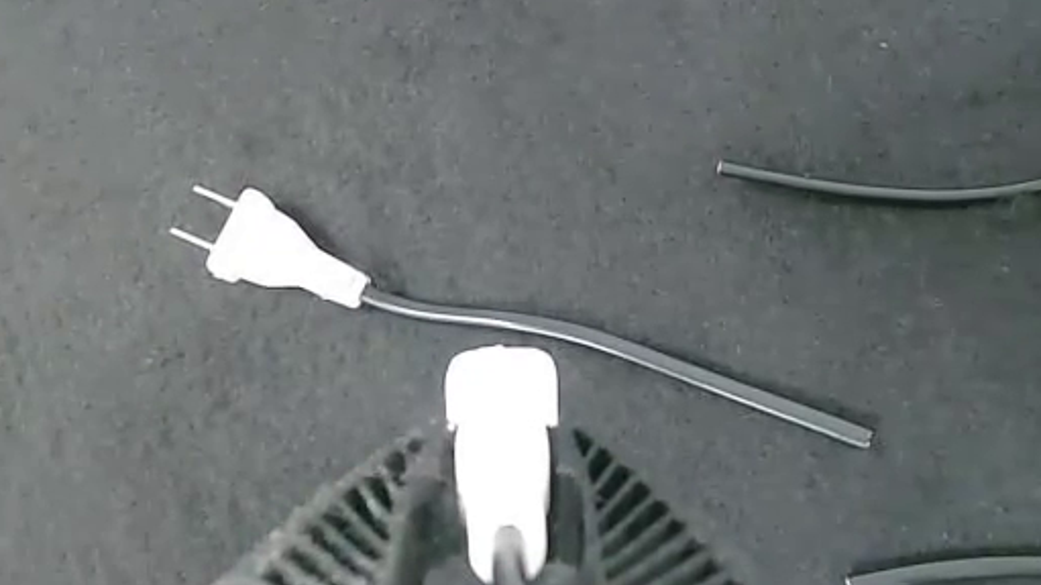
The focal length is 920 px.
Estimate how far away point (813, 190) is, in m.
0.216
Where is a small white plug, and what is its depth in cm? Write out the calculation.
Position in the image: (263, 249)
Edges: (249, 282), (295, 222)
Size in the image = √((295 - 249)² + (282 - 222)²) = 76 px
Real size ≈ 2.0 cm
Depth = focal length · real size / size in the image = 920 · 2.0 / 76 = 24.2 cm
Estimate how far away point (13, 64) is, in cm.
26.9
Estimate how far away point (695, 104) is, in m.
0.224
